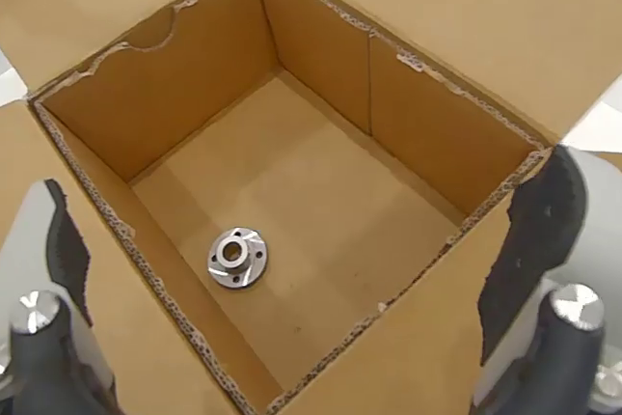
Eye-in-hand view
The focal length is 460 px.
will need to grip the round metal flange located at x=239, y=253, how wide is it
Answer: The round metal flange located at x=239, y=253 is approximately 2.2 in in width.
